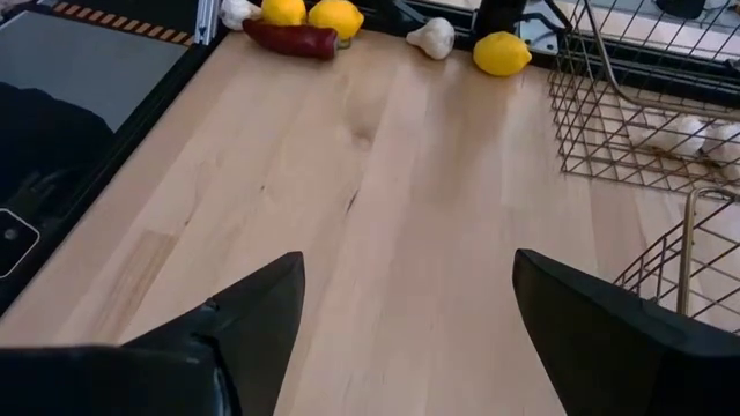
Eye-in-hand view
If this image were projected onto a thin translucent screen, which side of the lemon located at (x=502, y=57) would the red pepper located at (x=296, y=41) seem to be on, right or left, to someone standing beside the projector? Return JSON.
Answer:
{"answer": "left"}
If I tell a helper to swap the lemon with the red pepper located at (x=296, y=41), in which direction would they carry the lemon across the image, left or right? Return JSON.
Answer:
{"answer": "left"}
